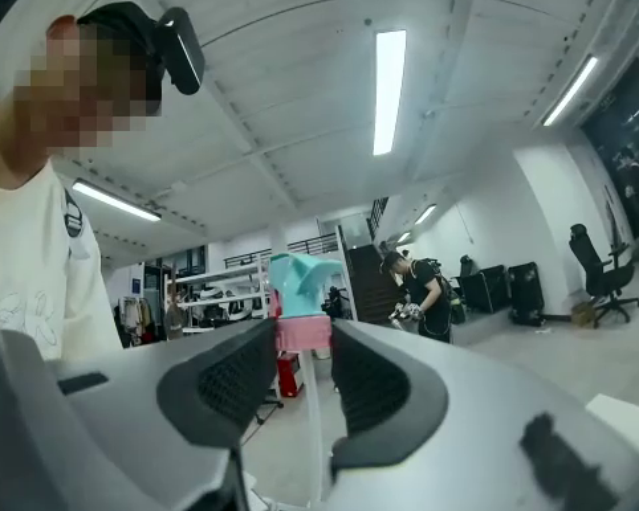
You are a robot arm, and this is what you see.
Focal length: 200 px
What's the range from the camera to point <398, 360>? 7.0 cm.
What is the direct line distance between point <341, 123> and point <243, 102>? 109.2 cm.
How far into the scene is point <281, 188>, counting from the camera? 278.3 cm.
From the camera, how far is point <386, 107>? 140.1 cm.
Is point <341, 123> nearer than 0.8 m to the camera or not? No.
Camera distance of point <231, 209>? 330.5 cm.
